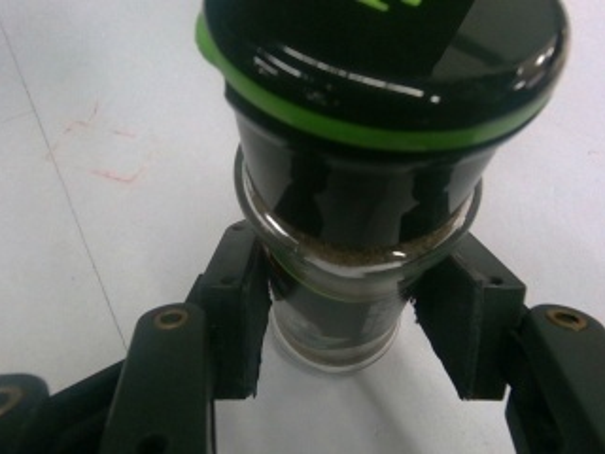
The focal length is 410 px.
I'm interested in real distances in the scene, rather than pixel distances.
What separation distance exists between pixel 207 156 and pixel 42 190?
0.07m

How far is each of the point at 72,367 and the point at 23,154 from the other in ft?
0.33

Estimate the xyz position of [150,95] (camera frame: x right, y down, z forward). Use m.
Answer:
(-0.071, -0.062, 0.192)

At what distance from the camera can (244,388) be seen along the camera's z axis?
0.239 ft

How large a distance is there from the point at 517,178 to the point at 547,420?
0.13m

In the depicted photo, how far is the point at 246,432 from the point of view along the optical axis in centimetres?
12.0

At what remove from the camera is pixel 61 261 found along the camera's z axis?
0.489 feet

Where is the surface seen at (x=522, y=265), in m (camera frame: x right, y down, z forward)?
(0.079, 0.014, 0.146)

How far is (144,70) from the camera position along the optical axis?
201 millimetres

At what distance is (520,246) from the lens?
0.491 ft

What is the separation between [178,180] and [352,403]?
4.19 inches

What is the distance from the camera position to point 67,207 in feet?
0.53

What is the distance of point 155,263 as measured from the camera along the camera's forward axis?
0.485 feet

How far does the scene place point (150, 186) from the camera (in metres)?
0.17

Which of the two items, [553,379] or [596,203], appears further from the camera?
[596,203]

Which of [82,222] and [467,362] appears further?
[82,222]

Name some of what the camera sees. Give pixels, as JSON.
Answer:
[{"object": "lid", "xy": [384, 57]}]

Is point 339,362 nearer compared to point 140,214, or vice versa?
point 339,362
